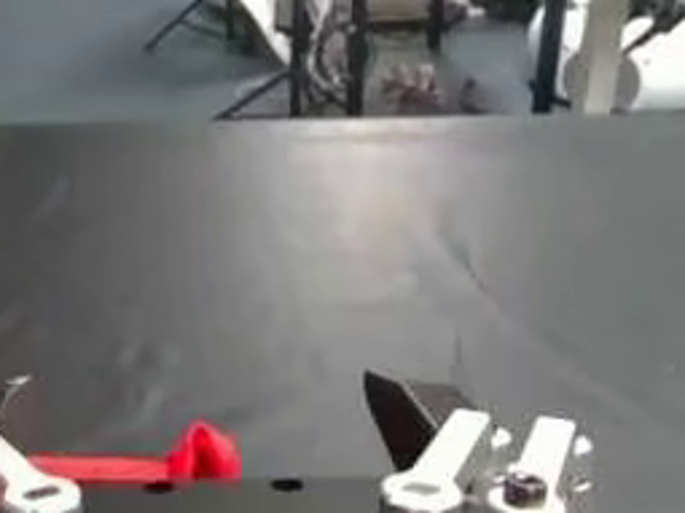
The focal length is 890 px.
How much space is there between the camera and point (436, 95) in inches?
113.43

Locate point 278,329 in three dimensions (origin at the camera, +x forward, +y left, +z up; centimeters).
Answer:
(39.1, 2.9, -3.1)

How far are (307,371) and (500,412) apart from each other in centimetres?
7.4

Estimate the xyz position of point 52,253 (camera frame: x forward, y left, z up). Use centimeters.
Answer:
(43.3, 14.7, 0.1)

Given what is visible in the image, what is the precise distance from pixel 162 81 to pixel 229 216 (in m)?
2.633

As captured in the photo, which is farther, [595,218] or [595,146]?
[595,146]

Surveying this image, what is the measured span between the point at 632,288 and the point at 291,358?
16.4cm

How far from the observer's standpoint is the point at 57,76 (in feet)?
9.935

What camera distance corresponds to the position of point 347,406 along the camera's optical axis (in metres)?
0.351

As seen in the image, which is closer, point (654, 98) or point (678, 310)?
point (678, 310)

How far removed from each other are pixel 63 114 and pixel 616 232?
250.5cm

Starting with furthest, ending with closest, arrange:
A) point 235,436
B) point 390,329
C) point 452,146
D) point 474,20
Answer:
1. point 474,20
2. point 452,146
3. point 390,329
4. point 235,436

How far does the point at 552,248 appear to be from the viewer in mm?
463

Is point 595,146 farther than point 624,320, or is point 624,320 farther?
point 595,146

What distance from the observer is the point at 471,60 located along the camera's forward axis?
322.4 centimetres

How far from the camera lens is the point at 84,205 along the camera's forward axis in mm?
480

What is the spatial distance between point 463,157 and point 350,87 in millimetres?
1745

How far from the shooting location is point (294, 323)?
15.58 inches

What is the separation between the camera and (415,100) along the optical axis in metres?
2.814

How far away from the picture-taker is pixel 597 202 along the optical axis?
1.663 ft

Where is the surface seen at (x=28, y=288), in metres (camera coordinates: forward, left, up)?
(0.406, 0.150, -0.016)

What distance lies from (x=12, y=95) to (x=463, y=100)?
4.891ft

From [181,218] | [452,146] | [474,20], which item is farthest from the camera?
[474,20]
